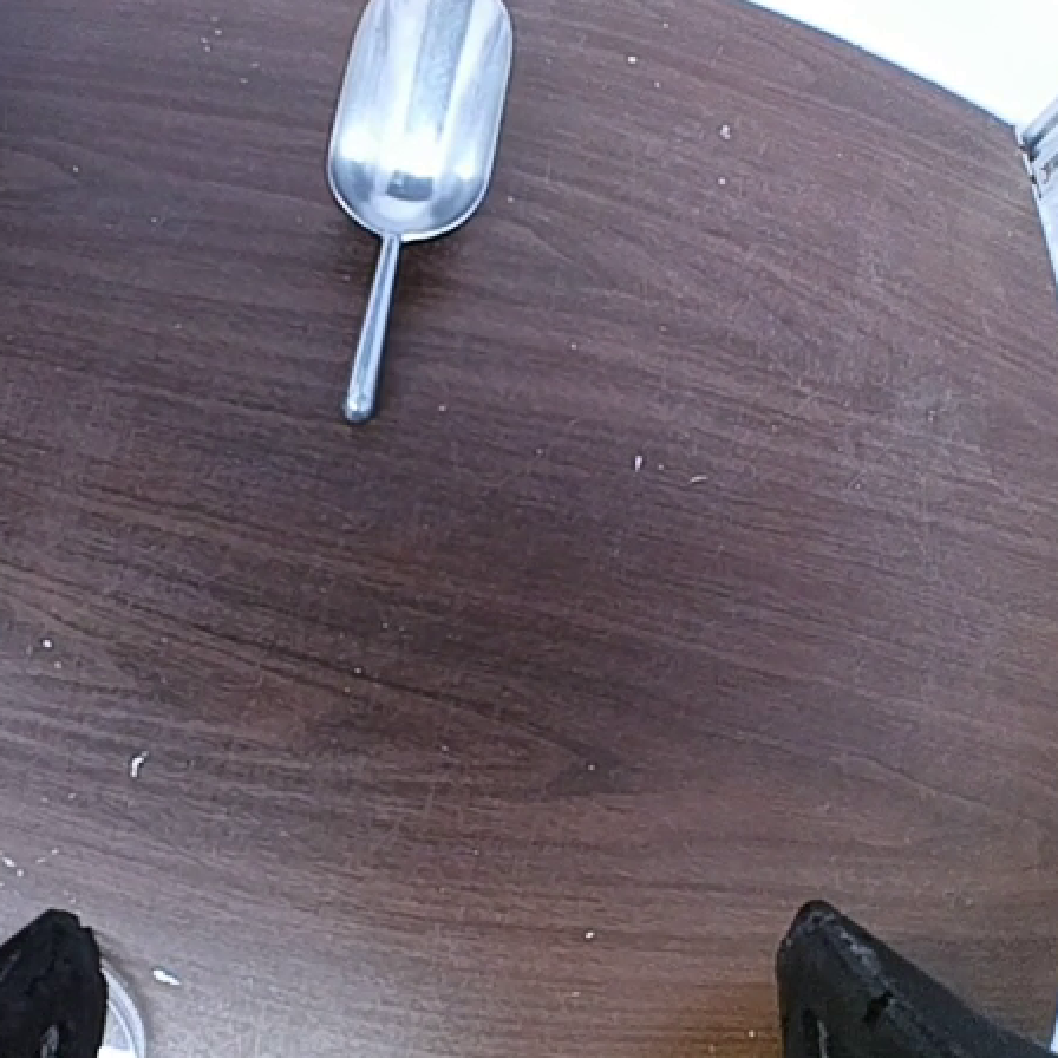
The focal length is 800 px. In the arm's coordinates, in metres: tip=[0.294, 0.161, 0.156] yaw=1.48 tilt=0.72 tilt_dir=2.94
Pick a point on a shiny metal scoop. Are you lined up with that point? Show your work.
Shiny metal scoop: at (430, 53)
Going straight down, the gripper lands at: (391, 860)
Offset right in the image ≈ 0.010 m
Offset up in the image ≈ 0.264 m
Image right, in the arm's axes = (cos(yaw), sin(yaw)) = (cos(1.48), sin(1.48)) = (0.091, 0.996)
Image up, in the arm's axes = (-sin(yaw), cos(yaw)) = (-0.996, 0.091)
Move = offset right × image right + offset up × image up = 0.010 × (0.091, 0.996) + 0.264 × (-0.996, 0.091) = (-0.262, 0.034) m
Target = tip + move = (0.294, 0.161) + (-0.262, 0.034) = (0.032, 0.195) m
Distance to move = √((-0.262)² + 0.034²) = 0.264 m
Lined up (within 0.02 m)? 0.264 ≥ 0.02, so no
